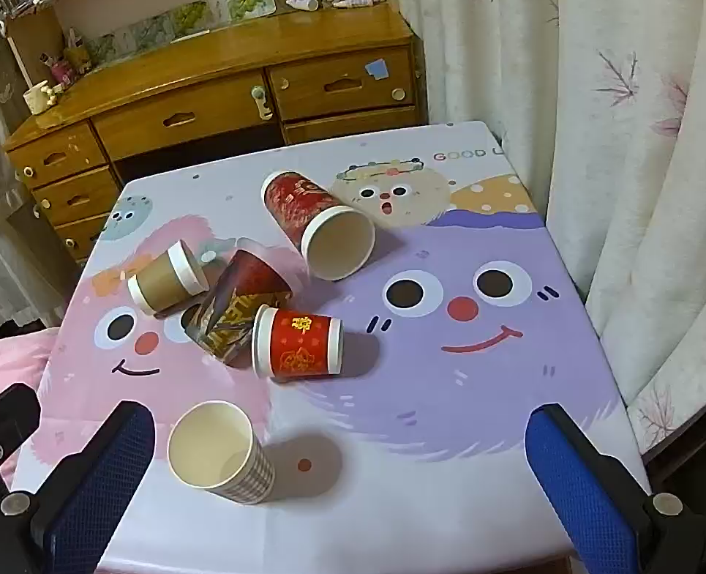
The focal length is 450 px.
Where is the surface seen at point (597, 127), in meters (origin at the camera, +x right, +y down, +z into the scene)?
(0.268, -0.172, 0.413)

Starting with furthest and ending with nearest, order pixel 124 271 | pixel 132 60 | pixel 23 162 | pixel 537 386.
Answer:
pixel 132 60 → pixel 23 162 → pixel 124 271 → pixel 537 386

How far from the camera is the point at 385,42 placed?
1.076 m

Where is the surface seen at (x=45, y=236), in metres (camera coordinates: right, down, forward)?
(-1.195, -0.195, 1.438)

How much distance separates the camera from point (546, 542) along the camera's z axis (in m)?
0.341

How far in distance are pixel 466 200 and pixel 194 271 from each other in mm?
417

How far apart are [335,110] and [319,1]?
651 millimetres

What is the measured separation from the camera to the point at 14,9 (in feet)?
3.165

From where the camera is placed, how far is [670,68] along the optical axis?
254mm

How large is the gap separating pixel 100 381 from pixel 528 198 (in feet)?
2.246

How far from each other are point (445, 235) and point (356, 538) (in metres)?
0.419

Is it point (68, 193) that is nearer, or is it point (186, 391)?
point (186, 391)

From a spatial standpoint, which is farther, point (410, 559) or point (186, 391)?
point (186, 391)

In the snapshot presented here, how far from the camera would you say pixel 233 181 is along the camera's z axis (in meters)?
0.787

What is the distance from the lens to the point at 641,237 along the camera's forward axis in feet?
1.209

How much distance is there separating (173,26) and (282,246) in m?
1.454

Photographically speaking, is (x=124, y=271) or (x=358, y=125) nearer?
(x=124, y=271)

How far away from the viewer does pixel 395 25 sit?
3.865 ft

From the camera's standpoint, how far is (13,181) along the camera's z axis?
126.4 centimetres

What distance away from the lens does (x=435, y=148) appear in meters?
0.786

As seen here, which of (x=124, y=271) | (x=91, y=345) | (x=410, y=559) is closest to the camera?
(x=410, y=559)

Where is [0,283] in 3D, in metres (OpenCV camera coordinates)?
(-1.404, -0.010, 1.378)

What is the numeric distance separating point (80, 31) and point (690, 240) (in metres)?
2.095
